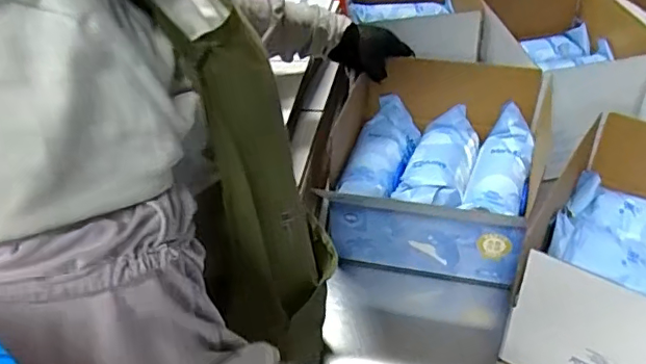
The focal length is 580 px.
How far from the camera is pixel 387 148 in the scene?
0.797 meters

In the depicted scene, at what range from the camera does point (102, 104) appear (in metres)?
0.278

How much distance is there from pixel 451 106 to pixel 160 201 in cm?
57.6

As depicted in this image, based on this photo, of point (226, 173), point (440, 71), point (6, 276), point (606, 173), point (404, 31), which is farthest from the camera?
point (404, 31)

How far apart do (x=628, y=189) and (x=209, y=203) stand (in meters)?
0.511

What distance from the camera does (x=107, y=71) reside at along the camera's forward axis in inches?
10.99

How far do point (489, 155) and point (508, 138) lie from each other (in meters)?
0.035

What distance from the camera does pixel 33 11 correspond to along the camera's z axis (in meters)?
0.256

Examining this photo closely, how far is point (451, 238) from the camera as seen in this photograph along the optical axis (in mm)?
717

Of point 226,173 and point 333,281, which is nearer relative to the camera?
point 226,173

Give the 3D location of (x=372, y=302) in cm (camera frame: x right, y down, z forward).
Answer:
(7.4, 17.8, 85.0)

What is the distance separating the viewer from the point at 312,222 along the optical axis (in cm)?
64.6

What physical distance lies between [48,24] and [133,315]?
14.4 cm

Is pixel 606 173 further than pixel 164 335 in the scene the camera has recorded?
Yes

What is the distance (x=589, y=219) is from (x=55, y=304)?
0.591 metres

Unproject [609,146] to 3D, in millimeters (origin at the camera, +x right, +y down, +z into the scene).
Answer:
(342, -43, 679)

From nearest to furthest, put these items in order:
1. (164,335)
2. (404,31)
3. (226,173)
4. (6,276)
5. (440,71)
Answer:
(6,276)
(164,335)
(226,173)
(440,71)
(404,31)

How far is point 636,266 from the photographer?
0.607 meters

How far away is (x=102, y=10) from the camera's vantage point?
10.92 inches

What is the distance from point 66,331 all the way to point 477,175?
22.29 inches

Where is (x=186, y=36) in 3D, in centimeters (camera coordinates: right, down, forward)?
(-8.2, -8.8, 36.3)

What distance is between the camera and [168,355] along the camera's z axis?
0.320 m

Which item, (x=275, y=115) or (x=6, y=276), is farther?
(x=275, y=115)
